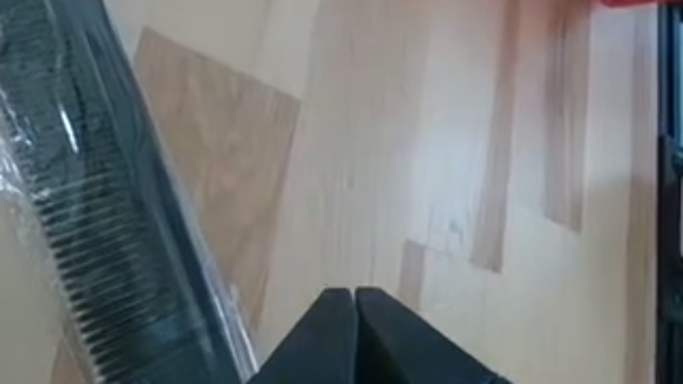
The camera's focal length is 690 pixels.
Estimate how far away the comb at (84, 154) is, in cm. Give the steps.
Real size ~ 3.1 cm
Opposite edges: (20, 182), (152, 126)
Apparent size = sqrt((152 - 20)**2 + (182 - 126)**2) = 143 px
Depth = focal length * real size / apparent size = 690 * 3.1 / 143 = 15.0 cm
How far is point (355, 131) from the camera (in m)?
0.195
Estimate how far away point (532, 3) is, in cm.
25.8
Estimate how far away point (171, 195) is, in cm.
15.6
